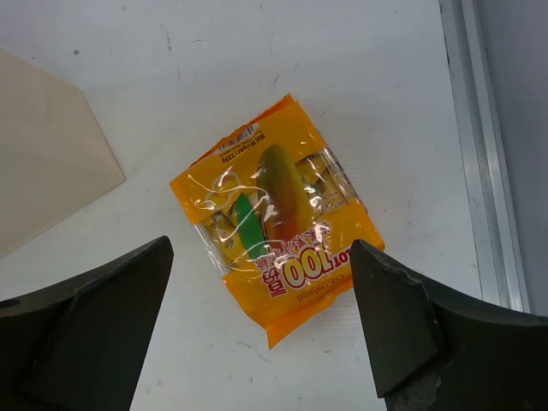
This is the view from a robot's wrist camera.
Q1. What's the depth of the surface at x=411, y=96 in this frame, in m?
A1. 0.322 m.

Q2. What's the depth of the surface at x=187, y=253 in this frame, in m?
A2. 0.351 m.

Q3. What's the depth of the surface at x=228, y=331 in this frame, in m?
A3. 0.343 m.

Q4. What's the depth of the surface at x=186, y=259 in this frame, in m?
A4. 0.351 m.

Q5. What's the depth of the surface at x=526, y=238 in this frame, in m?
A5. 0.311 m.

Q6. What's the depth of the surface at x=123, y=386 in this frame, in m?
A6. 0.105 m.

